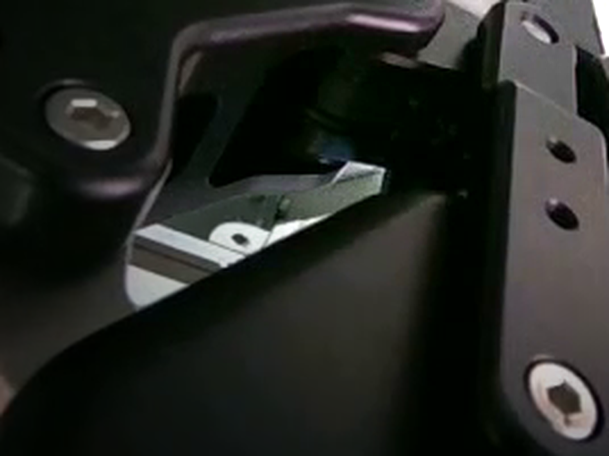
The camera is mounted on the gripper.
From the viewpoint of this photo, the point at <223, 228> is 27.1 centimeters away.
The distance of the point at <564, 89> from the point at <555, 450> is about 6.2 centimeters.
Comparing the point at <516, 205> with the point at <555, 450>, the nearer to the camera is the point at <555, 450>.
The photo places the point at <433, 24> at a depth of 11.4 centimeters.
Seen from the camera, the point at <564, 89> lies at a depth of 11.4 centimeters.
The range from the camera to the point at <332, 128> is 11.4 centimeters.
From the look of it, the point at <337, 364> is 7.3 centimeters from the camera.
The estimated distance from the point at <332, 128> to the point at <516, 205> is 3.6 centimeters.
